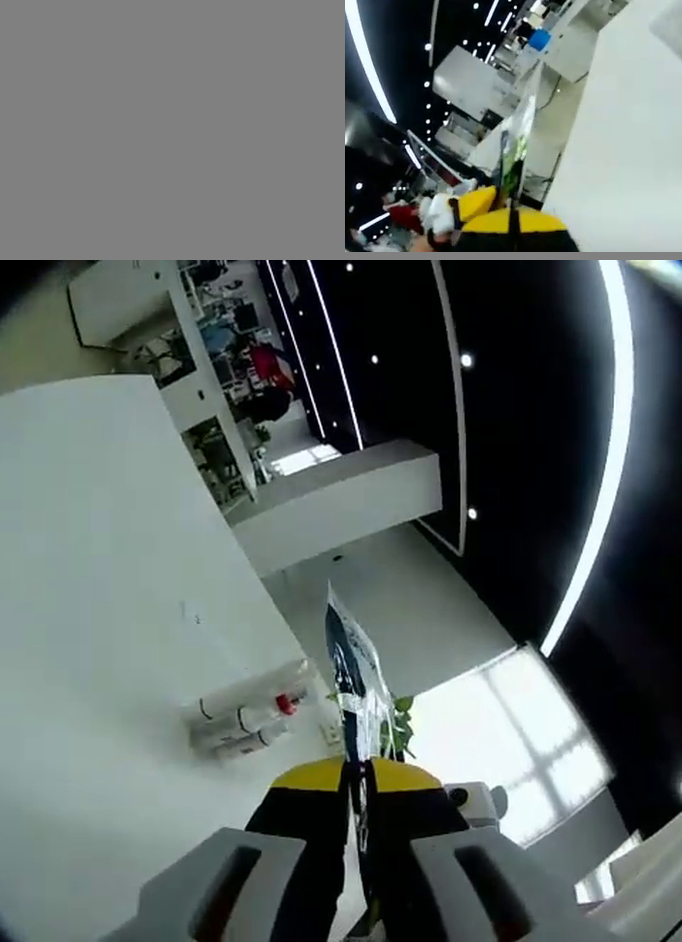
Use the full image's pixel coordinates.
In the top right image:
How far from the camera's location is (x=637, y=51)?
1.586 ft

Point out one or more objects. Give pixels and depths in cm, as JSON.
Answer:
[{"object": "smooth white table", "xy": [670, 200], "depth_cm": 20.3}]

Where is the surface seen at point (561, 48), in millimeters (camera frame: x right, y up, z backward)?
(649, 1046, -2534)

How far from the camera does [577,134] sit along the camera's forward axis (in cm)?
58.0

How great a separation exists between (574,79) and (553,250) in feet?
9.99

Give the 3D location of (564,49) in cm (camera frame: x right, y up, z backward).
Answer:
(67.7, 102.3, -254.4)

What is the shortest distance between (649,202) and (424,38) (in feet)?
13.60

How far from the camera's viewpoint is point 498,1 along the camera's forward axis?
15.826 feet

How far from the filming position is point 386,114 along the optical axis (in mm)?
3164

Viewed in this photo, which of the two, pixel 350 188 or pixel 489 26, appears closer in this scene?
pixel 350 188

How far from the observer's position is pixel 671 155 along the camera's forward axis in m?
0.24

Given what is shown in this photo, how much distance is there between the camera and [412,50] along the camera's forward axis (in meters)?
3.34

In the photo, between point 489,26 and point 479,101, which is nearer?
point 479,101

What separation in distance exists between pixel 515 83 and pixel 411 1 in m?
2.33

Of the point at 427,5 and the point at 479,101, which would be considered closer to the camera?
the point at 427,5

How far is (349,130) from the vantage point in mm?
569

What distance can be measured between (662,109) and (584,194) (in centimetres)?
23.5

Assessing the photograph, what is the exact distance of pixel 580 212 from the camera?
0.37 metres
